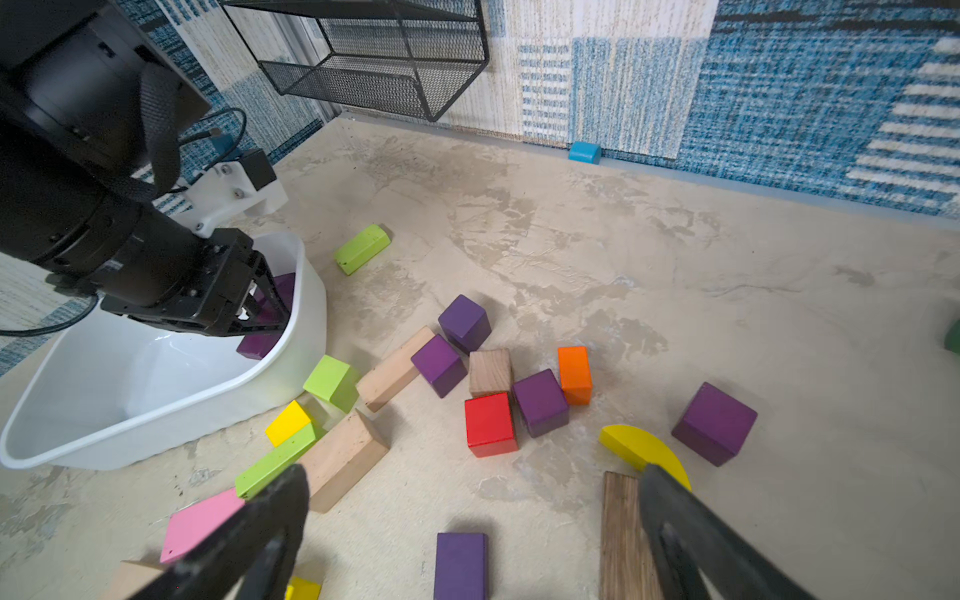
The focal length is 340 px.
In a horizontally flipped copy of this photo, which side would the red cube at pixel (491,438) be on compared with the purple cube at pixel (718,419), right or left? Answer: right
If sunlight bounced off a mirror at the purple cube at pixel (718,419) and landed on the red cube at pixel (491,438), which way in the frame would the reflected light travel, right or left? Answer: left
